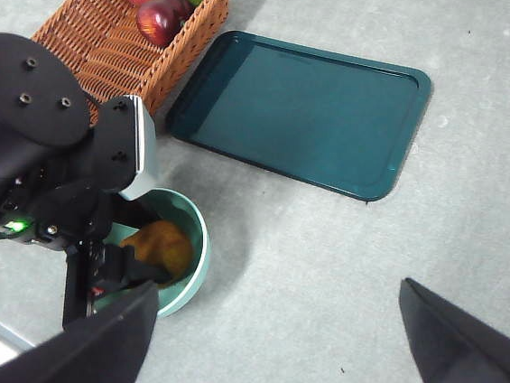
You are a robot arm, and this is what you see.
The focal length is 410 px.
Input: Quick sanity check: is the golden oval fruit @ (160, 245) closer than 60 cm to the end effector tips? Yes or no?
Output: yes
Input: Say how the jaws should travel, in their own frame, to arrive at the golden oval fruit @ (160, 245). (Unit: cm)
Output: Move 10.3 cm to the left, 9.6 cm down and 20.8 cm forward.
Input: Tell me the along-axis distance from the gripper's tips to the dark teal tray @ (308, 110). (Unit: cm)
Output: The dark teal tray @ (308, 110): 34.3 cm.
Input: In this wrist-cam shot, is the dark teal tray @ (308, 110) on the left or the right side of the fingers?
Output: Right, as far as I can tell.
